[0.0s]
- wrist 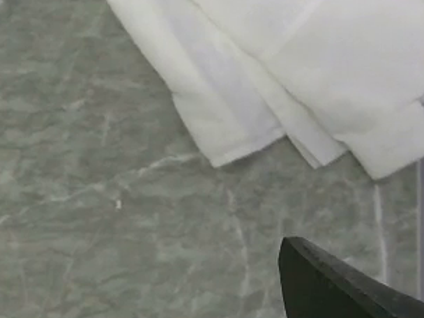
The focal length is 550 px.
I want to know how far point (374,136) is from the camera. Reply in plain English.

Point (374,136) lies at roughly 18 inches from the camera.

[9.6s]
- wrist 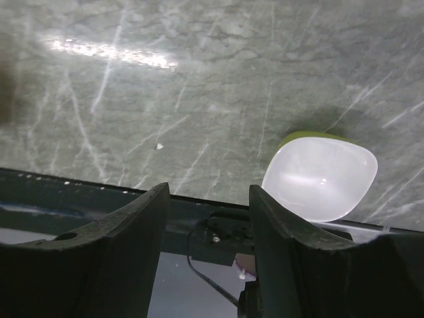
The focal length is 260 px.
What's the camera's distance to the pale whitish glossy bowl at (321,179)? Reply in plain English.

The pale whitish glossy bowl at (321,179) lies at roughly 12 inches from the camera.

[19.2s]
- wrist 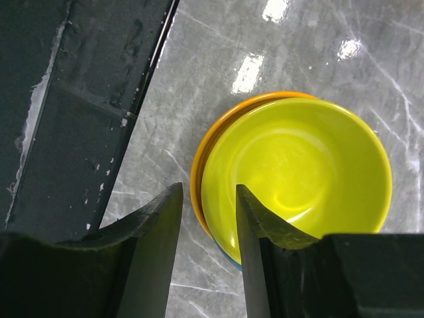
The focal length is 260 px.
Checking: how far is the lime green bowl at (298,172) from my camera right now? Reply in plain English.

Relative to the camera, the lime green bowl at (298,172) sits at a depth of 8 inches.

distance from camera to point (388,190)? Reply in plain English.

The distance between the camera and point (388,190) comes out to 6 inches.

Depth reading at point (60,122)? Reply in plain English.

The range from the camera to point (60,122) is 8 inches.

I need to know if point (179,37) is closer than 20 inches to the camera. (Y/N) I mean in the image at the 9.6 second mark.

Y

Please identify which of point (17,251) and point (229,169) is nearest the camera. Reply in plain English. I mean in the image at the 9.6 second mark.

Of the two, point (17,251) and point (229,169), the one nearest the camera is point (17,251).

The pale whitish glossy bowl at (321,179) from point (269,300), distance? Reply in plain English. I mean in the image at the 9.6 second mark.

The pale whitish glossy bowl at (321,179) and point (269,300) sit about 9 inches from each other.

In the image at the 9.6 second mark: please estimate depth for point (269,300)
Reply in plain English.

The distance between the camera and point (269,300) comes out to 4 inches.

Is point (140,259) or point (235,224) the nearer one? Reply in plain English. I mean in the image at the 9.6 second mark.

Looking at point (140,259) and point (235,224), what sits nearer the lens is point (140,259).

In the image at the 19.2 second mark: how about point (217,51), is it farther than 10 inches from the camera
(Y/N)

N

